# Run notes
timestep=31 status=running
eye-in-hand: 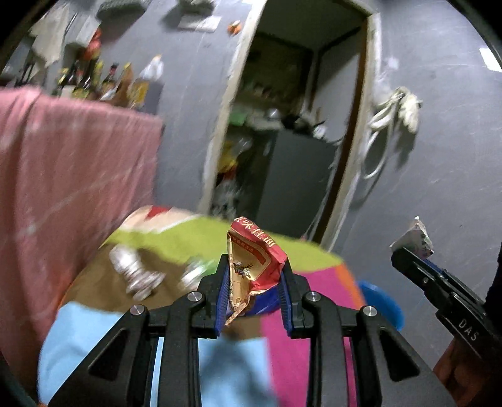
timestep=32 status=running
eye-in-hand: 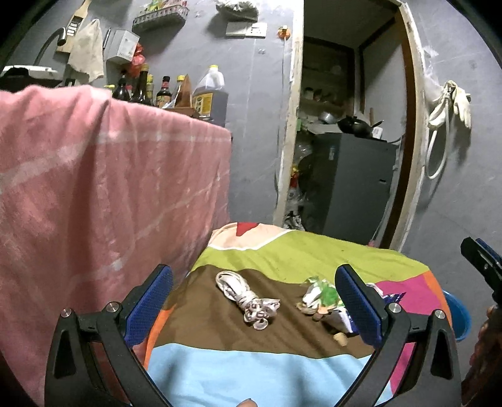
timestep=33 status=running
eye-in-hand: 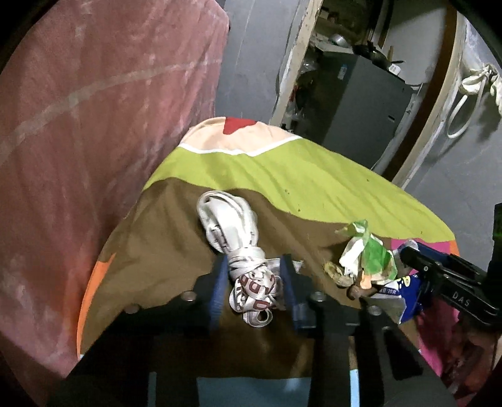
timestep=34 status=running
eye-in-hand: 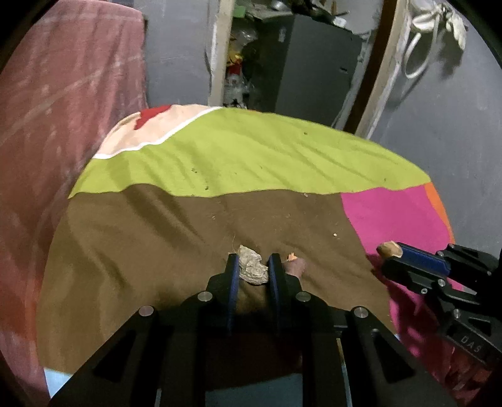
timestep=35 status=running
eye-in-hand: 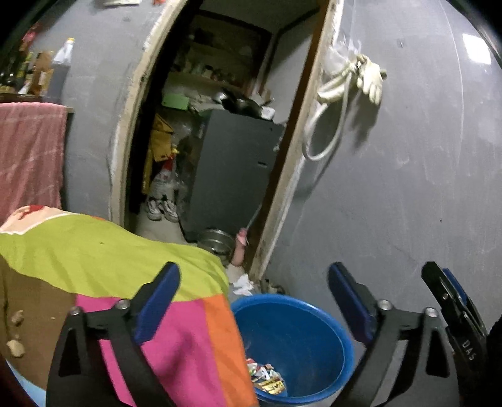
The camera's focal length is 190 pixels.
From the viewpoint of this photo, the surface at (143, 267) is 0.23 m away.
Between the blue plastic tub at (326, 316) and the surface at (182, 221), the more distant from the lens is the surface at (182, 221).
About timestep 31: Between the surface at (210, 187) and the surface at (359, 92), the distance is 1.00 m.
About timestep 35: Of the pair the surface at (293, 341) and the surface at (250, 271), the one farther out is the surface at (250, 271).
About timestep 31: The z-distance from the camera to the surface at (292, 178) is 1.26 m.
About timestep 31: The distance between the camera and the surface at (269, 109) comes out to 1.91 m.
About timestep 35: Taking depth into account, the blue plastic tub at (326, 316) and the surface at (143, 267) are 0.38 m apart.
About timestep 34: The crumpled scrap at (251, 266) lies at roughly 0.11 m from the camera.
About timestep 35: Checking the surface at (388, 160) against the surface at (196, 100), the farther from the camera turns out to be the surface at (196, 100).
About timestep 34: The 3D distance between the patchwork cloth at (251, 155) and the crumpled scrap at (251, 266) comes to 0.12 m.
